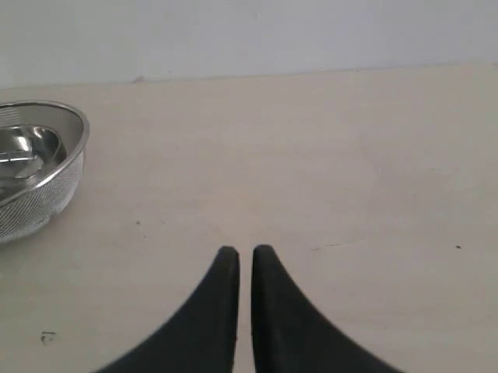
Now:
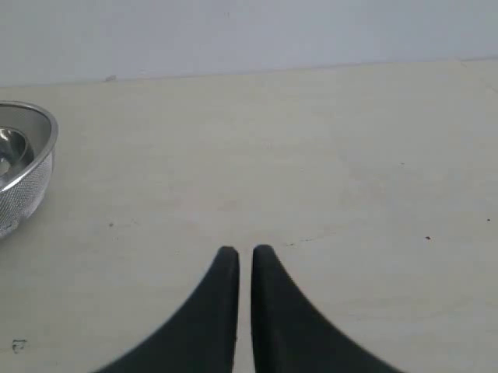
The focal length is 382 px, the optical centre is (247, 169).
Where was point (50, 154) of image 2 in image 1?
[81, 152]
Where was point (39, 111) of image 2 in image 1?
[71, 110]
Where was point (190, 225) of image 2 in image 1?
[214, 226]
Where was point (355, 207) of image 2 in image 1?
[382, 213]
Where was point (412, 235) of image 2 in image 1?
[441, 244]
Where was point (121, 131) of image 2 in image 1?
[149, 132]
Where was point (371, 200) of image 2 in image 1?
[398, 206]
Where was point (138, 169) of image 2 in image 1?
[164, 168]
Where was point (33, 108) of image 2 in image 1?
[66, 108]
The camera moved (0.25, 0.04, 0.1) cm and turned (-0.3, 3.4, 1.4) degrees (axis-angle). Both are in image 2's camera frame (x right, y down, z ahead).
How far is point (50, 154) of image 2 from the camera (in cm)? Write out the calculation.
Match in image 1: (81, 152)
Lens distortion: small
With the camera's turn undone = (81, 152) rotated by (0.3, -3.4, -1.4) degrees = (53, 154)
Parallax in x = 53 - 50 = 3 px, too small to triangulate
Estimated depth ≈ 36.7 cm
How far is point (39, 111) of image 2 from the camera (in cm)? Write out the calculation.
Match in image 1: (71, 110)
Lens distortion: small
With the camera's turn undone = (71, 110) rotated by (0.3, -3.4, -1.4) degrees = (41, 111)
Parallax in x = 41 - 39 = 2 px, too small to triangulate
Estimated depth ≈ 41.2 cm
